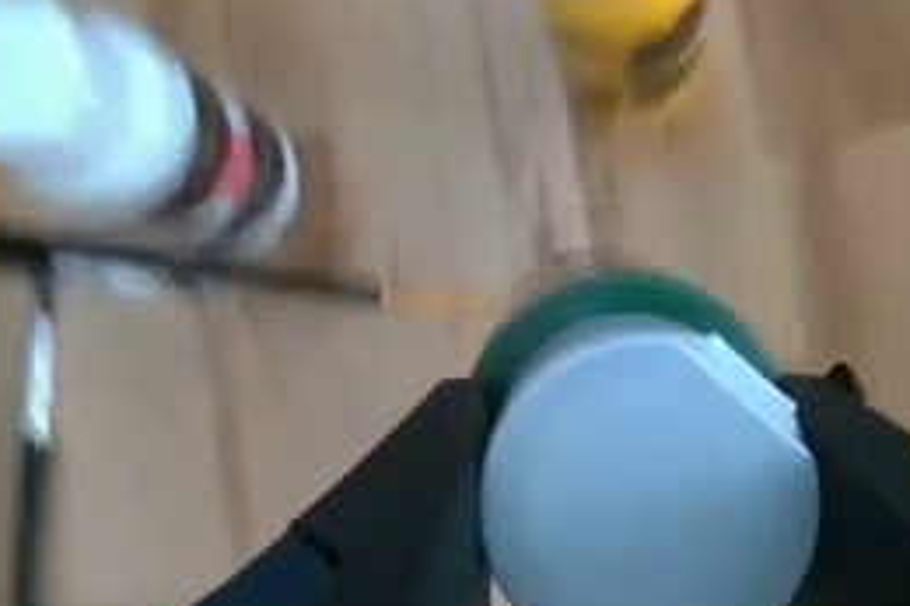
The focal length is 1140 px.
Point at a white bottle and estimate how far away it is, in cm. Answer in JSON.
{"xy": [64, 96], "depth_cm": 17.9}
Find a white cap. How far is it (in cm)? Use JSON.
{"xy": [645, 474], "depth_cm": 8.9}
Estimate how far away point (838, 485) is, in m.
0.083
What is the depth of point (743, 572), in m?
0.088
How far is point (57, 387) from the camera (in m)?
0.273
